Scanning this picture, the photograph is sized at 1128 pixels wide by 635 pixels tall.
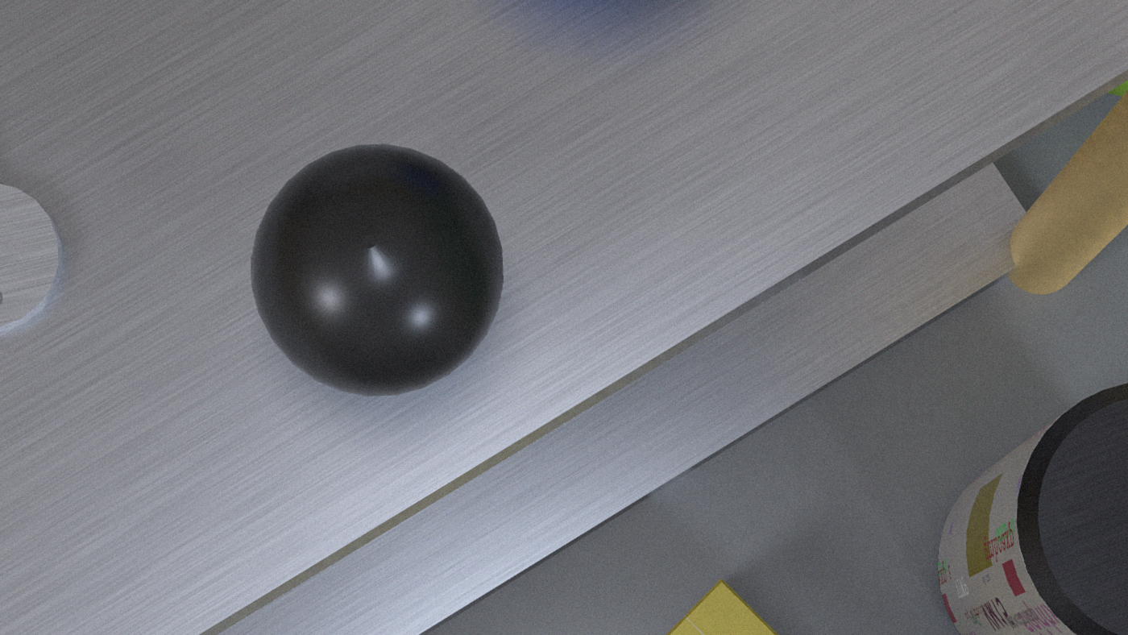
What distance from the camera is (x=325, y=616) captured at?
0.661 metres

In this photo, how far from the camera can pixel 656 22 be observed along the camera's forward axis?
44.4 centimetres

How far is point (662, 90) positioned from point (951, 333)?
27.1 centimetres

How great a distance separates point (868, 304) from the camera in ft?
2.229

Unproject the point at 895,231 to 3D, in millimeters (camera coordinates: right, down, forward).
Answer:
(93, -24, 684)

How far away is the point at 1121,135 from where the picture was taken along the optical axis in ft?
1.825

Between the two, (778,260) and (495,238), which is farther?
(778,260)

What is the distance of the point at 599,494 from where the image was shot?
0.668 meters

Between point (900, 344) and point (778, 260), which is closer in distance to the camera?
point (778, 260)

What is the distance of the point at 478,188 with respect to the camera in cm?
43.7

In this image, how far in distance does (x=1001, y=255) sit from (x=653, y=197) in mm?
268

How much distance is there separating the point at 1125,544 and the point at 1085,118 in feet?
0.606

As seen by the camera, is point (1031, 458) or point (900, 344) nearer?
point (1031, 458)

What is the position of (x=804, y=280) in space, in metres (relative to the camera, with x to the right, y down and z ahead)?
(0.067, -0.010, 0.681)

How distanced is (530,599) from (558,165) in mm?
260

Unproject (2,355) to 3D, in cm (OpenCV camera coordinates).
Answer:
(-10.0, 0.7, 43.0)

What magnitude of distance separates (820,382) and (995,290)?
0.201ft

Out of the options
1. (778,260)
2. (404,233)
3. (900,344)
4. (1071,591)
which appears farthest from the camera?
(900,344)

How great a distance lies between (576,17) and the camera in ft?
1.456

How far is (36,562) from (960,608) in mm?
305

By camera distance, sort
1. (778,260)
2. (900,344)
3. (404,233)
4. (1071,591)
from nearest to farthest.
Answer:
(404,233)
(778,260)
(1071,591)
(900,344)

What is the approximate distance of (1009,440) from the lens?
2.250 feet

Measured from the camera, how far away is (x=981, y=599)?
0.622 meters
